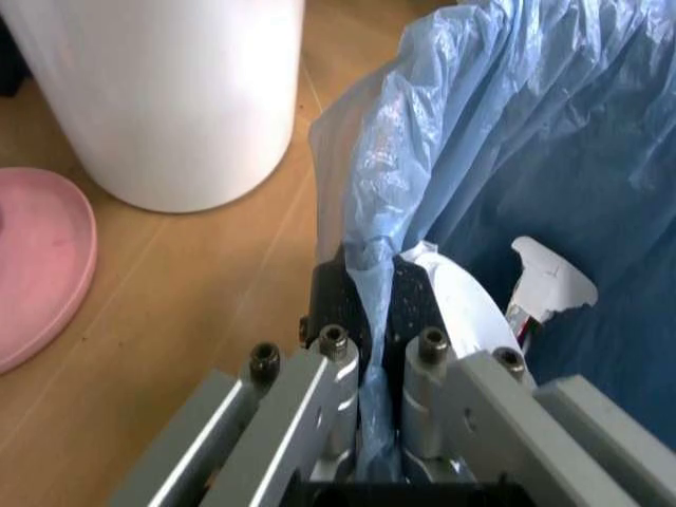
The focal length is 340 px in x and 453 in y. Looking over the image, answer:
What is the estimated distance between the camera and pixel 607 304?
210 millimetres

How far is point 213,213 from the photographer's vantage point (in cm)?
48.8

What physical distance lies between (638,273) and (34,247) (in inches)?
22.94

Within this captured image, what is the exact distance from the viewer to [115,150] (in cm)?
40.3

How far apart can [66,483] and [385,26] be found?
80.3cm

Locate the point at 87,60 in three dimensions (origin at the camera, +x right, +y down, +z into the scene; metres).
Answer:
(-0.242, -0.141, 0.328)

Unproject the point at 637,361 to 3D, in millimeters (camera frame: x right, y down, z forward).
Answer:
(176, 47, 197)

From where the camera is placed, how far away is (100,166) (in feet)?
1.418

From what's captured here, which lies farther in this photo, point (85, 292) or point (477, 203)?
point (85, 292)

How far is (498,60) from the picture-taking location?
0.137 metres

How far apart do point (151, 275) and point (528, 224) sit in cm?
42.0

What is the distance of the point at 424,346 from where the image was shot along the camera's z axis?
90 millimetres

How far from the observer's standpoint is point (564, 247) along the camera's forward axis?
0.218m

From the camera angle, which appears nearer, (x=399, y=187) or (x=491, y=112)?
(x=399, y=187)

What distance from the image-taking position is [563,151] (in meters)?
0.184

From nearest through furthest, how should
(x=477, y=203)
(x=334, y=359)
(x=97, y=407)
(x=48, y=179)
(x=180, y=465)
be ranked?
(x=180, y=465) → (x=334, y=359) → (x=477, y=203) → (x=97, y=407) → (x=48, y=179)

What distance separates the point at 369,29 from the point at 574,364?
2.261 ft

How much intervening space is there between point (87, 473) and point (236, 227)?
26.5 cm

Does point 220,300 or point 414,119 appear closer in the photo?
point 414,119

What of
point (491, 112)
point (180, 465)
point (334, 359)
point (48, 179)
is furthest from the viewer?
point (48, 179)

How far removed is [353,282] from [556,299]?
17.0cm

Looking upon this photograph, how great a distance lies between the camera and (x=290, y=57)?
0.441 m

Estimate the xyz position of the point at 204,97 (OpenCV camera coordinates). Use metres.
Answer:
(-0.144, -0.129, 0.370)
